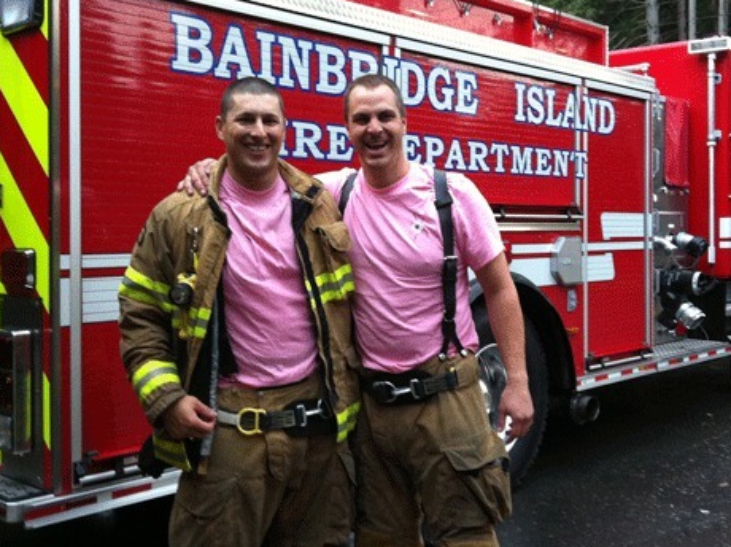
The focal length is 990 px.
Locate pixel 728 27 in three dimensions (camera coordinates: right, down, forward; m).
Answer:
(10.52, -7.12, 28.57)

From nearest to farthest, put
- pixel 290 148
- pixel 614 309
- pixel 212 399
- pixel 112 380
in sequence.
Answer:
pixel 212 399 < pixel 112 380 < pixel 290 148 < pixel 614 309

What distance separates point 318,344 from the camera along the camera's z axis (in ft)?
8.93

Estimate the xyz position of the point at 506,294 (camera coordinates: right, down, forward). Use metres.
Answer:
(0.42, 0.06, 2.97)

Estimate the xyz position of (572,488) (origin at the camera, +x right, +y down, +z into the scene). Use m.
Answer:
(1.13, 1.17, 5.45)

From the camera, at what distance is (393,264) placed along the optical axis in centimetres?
285

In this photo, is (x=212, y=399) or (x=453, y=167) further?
(x=453, y=167)

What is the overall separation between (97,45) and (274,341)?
49.8 inches

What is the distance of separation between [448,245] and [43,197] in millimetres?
1317

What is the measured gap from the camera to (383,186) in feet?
9.60

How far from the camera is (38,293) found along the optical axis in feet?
10.5

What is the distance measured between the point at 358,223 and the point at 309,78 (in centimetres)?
131

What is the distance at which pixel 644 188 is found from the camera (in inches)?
244

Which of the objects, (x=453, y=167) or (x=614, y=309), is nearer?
(x=453, y=167)

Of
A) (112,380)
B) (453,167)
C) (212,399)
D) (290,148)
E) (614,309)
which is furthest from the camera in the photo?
(614,309)

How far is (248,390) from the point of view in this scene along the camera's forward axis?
104 inches

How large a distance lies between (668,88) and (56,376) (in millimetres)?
5430

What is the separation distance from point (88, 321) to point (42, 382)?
0.79ft

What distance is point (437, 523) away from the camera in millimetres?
2853

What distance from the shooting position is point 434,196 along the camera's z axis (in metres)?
2.91

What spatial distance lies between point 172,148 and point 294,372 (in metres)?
1.20

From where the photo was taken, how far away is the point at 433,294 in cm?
289

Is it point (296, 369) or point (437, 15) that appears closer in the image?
point (296, 369)
